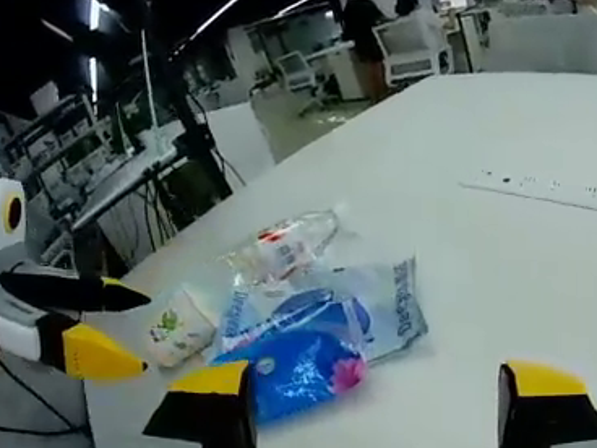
closer to camera (the surface at <476, 234> vs the surface at <226, 124>) - the surface at <476, 234>
the surface at <154, 117> vs the surface at <589, 241> farther - the surface at <154, 117>
the surface at <309, 107> to the surface at <596, 54> depth separation - 399.0 centimeters
